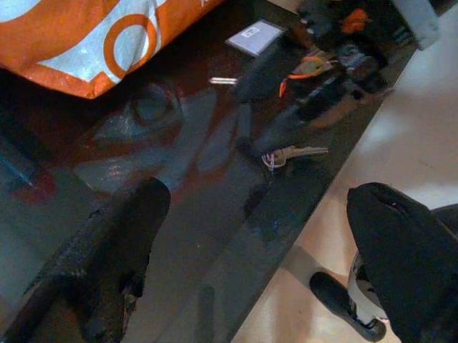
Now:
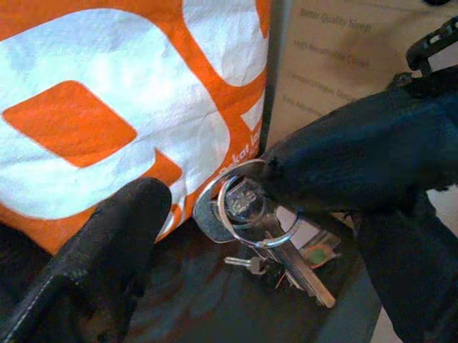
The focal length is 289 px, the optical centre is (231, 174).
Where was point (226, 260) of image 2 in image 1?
[212, 81]
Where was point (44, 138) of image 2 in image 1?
out of view
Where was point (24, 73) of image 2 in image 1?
out of view
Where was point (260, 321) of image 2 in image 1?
[248, 130]
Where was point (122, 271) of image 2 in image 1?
on the gripper
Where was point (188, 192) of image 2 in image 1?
[158, 3]
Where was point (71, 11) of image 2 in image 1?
out of view
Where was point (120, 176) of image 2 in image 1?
out of view
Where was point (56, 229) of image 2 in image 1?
[5, 37]
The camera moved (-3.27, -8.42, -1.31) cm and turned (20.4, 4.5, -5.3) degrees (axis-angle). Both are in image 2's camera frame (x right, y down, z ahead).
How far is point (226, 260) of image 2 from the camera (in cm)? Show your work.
In image 1: (212, 81)
Lens distortion: small
Corrected for the turn = (212, 81) rotated by (-20.4, -4.5, 5.3) degrees = (194, 184)
Disparity in y = 184 - 260 = -76 px
Pixels from centre = 184 - 174 = 10 px
Depth = (focal length * move down - pixels from centre * move ahead) / disparity = (289 * (-8.42) - 10 * (-1.31)) / (-76) = (-2433.38 - (-13.1)) / (-76) = -2420.28 / (-76) = 31.8 cm
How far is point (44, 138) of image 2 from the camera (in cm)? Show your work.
In image 1: out of view, so can't triangulate
Depth by eye ~ 19.0 cm
